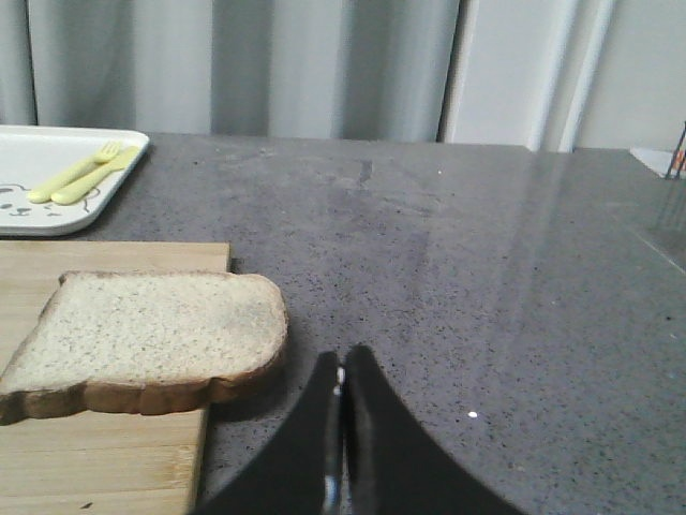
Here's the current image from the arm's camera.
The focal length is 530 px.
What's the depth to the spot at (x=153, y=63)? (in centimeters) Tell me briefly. Looks like 70.9 centimeters.
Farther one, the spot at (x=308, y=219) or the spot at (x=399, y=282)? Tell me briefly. The farther one is the spot at (x=308, y=219).
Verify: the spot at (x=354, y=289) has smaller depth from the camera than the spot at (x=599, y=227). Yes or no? yes
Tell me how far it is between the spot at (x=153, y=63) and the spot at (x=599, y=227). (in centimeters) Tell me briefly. Somewhere around 58.4 centimeters.
